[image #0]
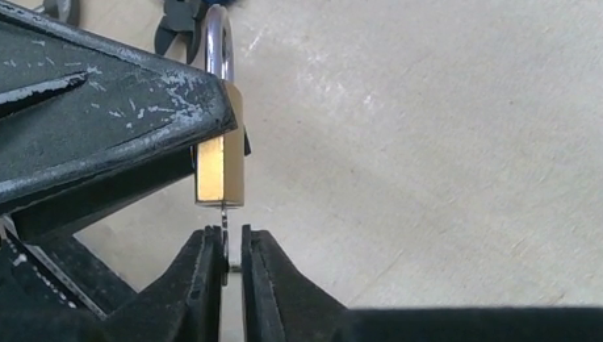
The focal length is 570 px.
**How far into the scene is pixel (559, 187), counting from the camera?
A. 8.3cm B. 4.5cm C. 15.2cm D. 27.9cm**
D.

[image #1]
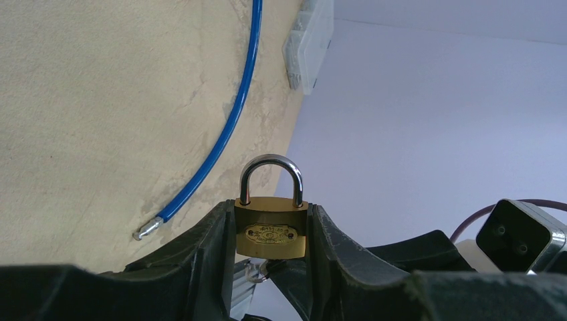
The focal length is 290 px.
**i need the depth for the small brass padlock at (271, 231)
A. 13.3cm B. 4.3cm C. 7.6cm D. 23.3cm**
A.

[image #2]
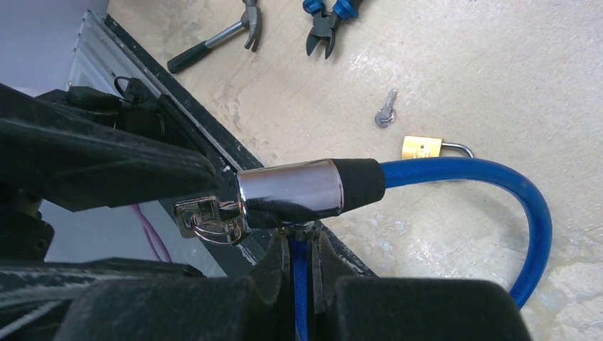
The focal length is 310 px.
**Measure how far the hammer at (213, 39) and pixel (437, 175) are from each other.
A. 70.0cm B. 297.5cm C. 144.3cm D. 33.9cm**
D.

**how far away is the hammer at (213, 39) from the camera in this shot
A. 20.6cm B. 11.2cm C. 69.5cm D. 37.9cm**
D.

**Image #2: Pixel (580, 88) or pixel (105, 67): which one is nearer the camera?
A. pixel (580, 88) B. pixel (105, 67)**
A.

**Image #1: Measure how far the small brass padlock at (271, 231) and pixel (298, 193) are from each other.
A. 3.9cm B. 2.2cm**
B.

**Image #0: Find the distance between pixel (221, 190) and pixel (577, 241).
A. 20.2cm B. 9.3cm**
A.

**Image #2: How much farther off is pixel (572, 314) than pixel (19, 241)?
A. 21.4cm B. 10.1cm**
B.

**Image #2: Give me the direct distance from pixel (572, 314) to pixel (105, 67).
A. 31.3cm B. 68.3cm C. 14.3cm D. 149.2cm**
B.

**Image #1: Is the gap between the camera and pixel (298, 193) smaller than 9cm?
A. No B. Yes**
A.

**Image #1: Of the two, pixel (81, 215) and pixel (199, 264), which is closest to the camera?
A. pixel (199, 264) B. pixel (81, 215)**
A.

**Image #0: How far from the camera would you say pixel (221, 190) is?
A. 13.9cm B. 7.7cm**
A.

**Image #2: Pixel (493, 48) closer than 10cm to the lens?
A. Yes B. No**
B.

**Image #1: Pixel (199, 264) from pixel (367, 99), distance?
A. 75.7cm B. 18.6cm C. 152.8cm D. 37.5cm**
A.

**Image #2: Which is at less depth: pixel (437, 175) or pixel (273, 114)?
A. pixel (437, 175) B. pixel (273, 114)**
A.

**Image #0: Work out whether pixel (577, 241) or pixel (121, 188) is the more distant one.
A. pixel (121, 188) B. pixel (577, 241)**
B.

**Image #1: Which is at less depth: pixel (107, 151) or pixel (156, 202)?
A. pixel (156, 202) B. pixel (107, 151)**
B.

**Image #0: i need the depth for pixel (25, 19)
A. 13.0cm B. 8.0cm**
A.

